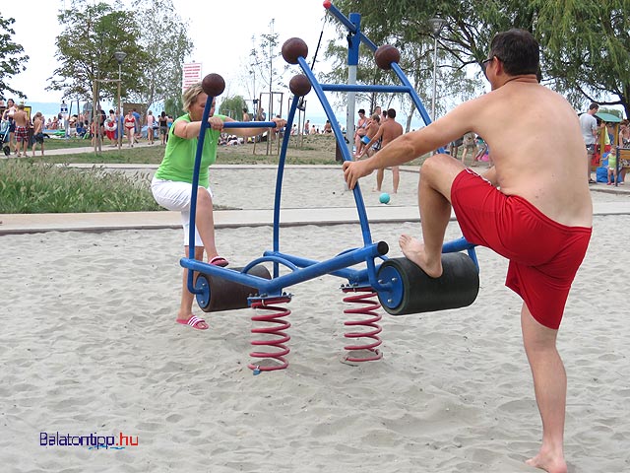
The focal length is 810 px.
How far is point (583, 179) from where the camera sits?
9.96 feet

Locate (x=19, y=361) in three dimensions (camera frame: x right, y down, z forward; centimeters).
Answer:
(-158, 66, 434)

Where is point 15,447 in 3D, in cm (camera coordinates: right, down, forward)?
(-120, 84, 325)

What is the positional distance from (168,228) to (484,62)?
5.65m

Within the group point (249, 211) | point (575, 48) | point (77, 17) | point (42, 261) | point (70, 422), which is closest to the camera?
point (70, 422)

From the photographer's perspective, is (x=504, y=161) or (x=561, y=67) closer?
(x=504, y=161)

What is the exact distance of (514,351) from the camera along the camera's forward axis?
4848mm

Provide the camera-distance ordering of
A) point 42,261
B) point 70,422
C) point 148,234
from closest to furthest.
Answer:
point 70,422, point 42,261, point 148,234

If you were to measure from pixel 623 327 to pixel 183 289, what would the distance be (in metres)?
2.90

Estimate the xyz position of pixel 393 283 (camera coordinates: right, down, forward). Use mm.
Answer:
(330, 197, 3424)

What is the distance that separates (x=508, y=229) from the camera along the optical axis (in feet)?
9.49

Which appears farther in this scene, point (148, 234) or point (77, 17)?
point (77, 17)

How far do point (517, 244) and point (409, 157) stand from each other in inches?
22.2

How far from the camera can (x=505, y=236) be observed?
291cm

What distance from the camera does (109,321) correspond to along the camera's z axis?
521 cm

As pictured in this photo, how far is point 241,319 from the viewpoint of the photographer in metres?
5.43

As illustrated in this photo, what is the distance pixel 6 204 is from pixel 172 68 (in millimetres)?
45964

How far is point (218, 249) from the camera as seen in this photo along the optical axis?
745 cm

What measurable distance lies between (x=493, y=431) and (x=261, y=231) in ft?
17.0

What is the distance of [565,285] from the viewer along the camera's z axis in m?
3.04

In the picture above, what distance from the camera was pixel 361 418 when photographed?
365 centimetres

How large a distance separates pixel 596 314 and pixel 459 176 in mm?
3140

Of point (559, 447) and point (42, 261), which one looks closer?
point (559, 447)
